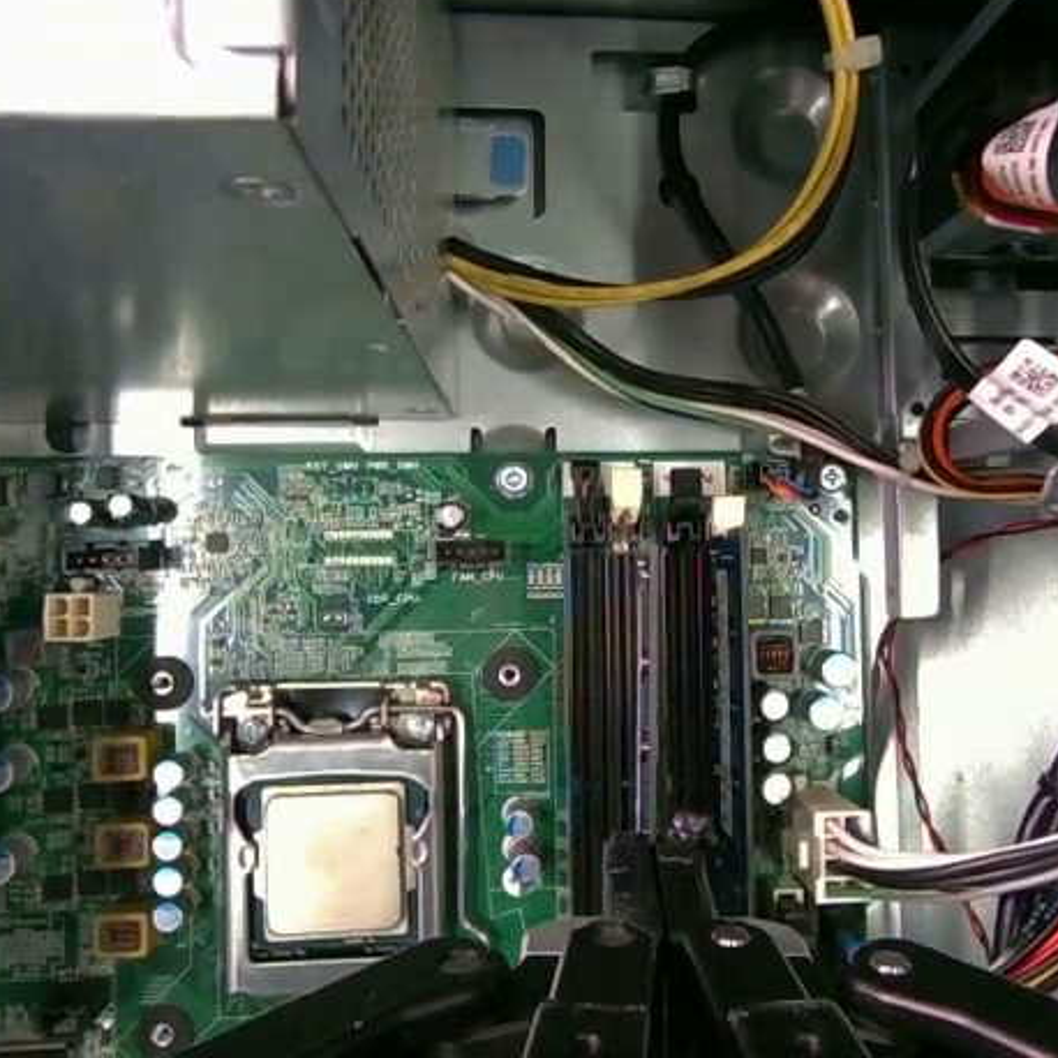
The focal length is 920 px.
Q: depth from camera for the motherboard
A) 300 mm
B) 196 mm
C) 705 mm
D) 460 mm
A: B
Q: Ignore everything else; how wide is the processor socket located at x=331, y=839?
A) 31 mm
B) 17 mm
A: A
